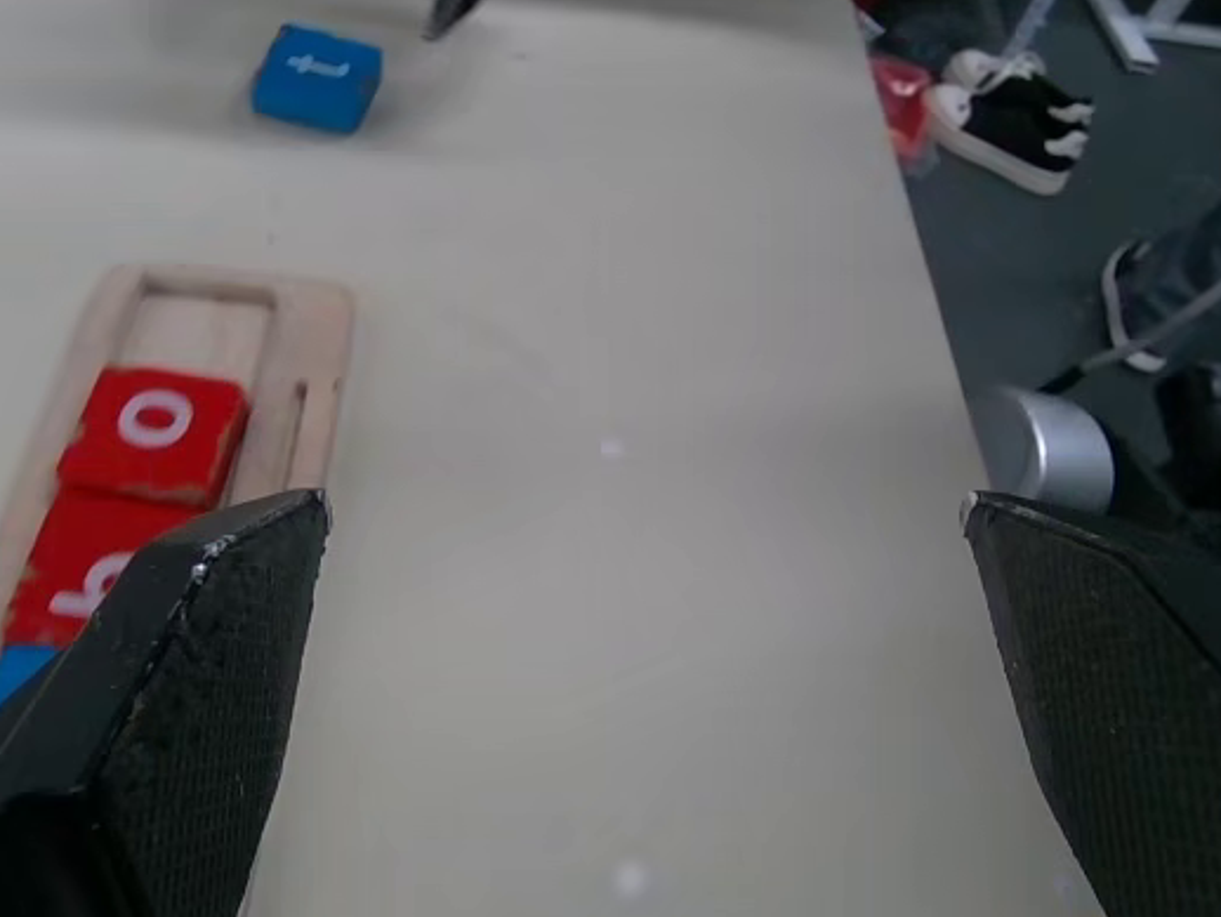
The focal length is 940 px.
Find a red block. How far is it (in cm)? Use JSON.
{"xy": [156, 434], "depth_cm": 19.3}
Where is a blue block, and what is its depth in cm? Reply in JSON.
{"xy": [319, 81], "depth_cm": 25.5}
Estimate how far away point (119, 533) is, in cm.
18.1
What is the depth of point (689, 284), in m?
0.249
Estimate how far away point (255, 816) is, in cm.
7.9
